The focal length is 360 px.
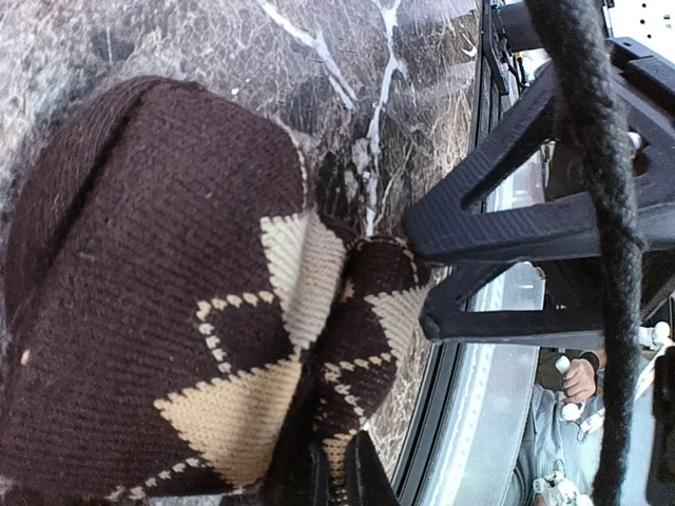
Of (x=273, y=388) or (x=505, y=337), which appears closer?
(x=273, y=388)

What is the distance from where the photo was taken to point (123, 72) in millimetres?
61

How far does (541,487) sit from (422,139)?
917mm

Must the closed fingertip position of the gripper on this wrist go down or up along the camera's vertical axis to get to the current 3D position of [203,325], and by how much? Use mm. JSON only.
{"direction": "up", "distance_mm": 39}

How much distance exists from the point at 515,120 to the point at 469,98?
188mm

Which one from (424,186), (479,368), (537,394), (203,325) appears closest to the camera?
(203,325)

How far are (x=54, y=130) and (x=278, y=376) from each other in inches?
2.68

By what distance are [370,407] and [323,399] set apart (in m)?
0.01

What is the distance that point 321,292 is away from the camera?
0.09 metres

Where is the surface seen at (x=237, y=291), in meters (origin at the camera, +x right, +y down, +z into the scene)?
(-0.017, 0.007, 0.065)

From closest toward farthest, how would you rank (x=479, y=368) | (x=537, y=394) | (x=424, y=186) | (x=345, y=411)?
(x=345, y=411) < (x=424, y=186) < (x=479, y=368) < (x=537, y=394)

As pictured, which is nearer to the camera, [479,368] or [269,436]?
[269,436]

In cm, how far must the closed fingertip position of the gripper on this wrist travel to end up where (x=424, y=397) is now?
10.0

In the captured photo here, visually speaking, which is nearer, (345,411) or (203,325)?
(203,325)

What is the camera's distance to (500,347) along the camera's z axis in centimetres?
29.7

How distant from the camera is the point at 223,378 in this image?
6.4 centimetres

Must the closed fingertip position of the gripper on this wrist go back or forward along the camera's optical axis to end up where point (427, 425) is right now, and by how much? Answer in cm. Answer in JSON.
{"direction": "forward", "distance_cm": 9.0}

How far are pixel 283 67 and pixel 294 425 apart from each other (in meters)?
0.10

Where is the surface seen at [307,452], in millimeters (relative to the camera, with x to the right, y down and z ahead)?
(-5, 46, 75)

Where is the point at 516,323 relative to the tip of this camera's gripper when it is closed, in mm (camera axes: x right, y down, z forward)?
(60, -29, 17)

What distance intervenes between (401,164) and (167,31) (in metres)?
0.11

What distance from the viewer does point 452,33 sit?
0.751 ft

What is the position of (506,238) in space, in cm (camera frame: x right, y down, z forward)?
(4.2, -0.4, 7.9)

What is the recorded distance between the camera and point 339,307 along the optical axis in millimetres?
91

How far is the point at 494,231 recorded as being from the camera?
0.08 metres

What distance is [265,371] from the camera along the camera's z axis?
0.235 feet

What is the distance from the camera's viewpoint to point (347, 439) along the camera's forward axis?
80 mm
